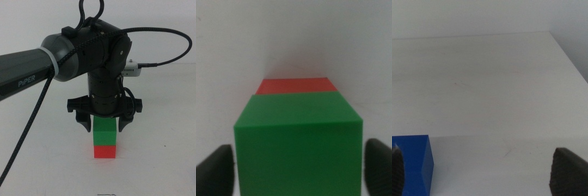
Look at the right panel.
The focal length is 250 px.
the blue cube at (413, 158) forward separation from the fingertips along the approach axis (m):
0.12
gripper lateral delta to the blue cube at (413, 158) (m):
left by 0.06
